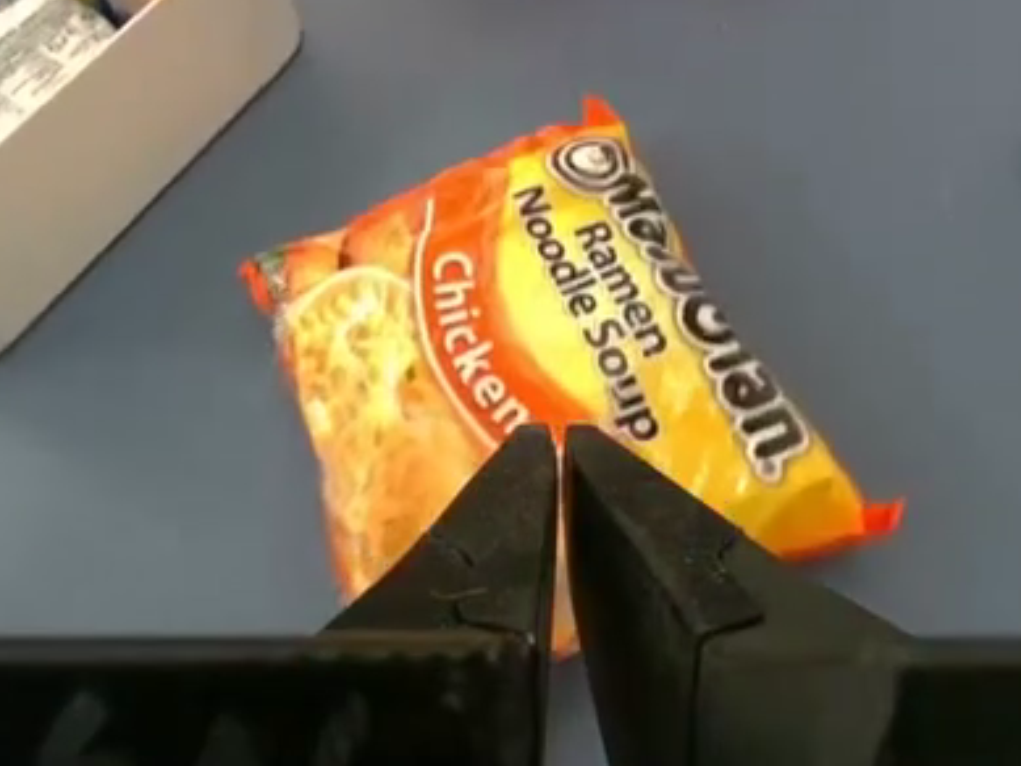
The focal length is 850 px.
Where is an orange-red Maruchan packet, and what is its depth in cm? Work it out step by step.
Pixel: (500, 308)
Opposite edges: (329, 507), (726, 322)
Apparent span = sqrt((726 - 329)^2 + (507 - 322)^2) = 438 px
Real span ≈ 9.3 cm
Distance from the camera = focal length * real span / apparent span = 850 * 9.3 / 438 = 18.0 cm
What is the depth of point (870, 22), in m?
0.270
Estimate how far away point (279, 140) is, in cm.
29.1
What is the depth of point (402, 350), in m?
0.188
